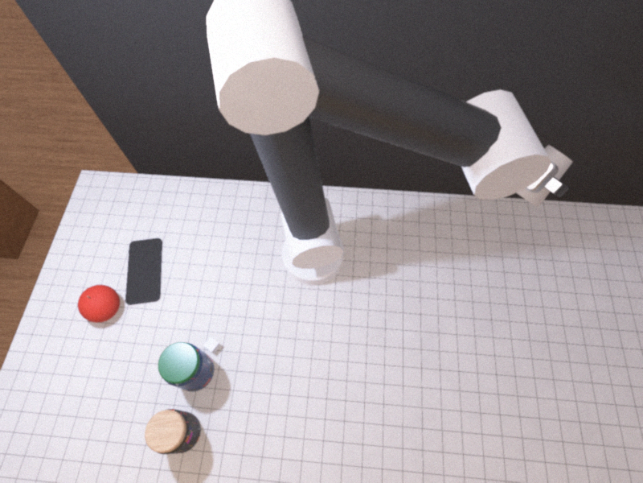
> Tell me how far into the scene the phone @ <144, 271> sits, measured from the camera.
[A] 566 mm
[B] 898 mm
B
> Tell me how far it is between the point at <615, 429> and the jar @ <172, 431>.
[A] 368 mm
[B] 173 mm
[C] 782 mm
C
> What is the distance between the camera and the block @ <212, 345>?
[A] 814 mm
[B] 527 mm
A
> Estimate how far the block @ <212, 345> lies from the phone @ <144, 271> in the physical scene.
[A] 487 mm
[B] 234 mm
B
